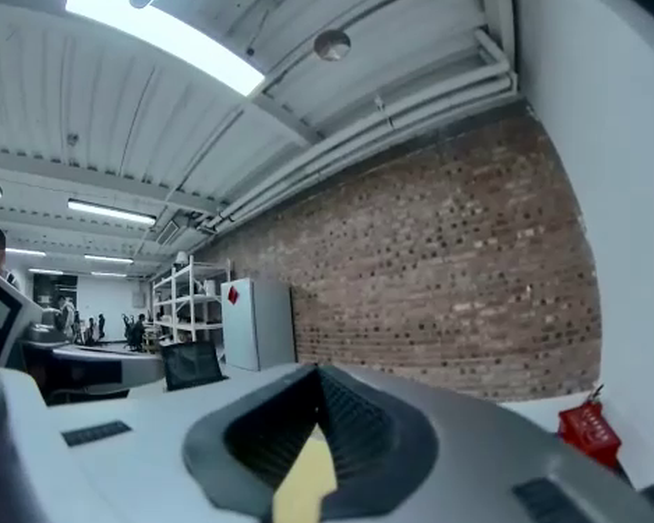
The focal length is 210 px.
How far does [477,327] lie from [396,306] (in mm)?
596

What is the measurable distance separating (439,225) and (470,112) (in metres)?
0.961

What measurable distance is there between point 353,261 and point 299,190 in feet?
3.402

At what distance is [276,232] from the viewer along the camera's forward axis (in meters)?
2.428

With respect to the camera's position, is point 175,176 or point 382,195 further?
point 175,176

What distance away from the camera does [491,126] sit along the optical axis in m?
1.197

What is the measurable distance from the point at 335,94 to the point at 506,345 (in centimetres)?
222.1

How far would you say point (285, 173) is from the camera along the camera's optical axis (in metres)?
1.858

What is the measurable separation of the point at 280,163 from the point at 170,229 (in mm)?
2104

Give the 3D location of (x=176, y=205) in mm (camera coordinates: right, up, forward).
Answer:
(-1942, 714, 2310)

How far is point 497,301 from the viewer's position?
117.2cm

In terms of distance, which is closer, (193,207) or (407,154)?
(407,154)

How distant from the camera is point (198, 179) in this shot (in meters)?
2.216

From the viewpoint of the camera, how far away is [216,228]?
2810mm

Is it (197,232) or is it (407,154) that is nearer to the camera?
(407,154)

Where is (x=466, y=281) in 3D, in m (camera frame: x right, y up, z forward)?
(0.955, -0.138, 1.303)

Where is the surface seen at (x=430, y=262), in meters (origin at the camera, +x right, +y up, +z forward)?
(0.752, -0.013, 1.457)

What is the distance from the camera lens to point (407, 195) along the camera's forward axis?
5.189 ft

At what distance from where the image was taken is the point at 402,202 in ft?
5.259

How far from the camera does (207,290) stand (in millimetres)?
2603

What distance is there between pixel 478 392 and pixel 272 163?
9.277 ft

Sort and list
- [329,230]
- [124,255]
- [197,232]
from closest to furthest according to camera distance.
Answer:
[329,230] < [197,232] < [124,255]

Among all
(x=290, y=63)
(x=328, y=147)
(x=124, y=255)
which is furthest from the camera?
(x=124, y=255)
